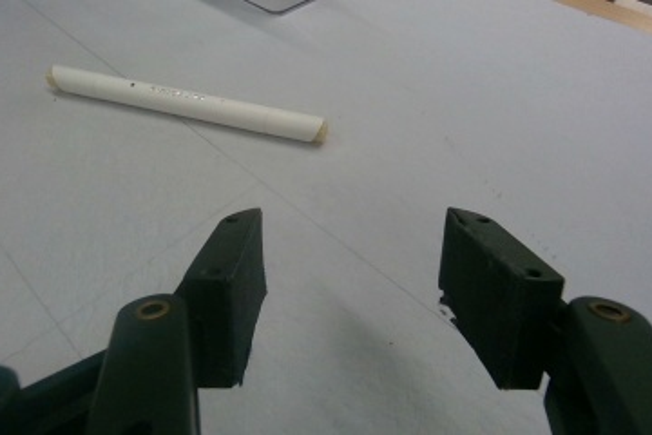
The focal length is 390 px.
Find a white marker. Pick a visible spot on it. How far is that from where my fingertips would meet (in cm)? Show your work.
Where the fingertips would meet: pixel (348, 247), depth ≈ 11.2 cm
White marker: pixel (296, 125), depth ≈ 18.6 cm
Forward = object depth - fingertip depth = 18.6 - 11.2 = 7.4 cm
Right of the fingertips ≈ -1.9 cm
Down from the fingertips ≈ -5.2 cm
Distance = √(forward² + right² + down²) = √(7.4² + (-1.9)² + (-5.2)²) = 9.2 cm
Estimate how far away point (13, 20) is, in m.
0.247
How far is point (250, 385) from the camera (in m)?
0.123
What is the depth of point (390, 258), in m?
0.155
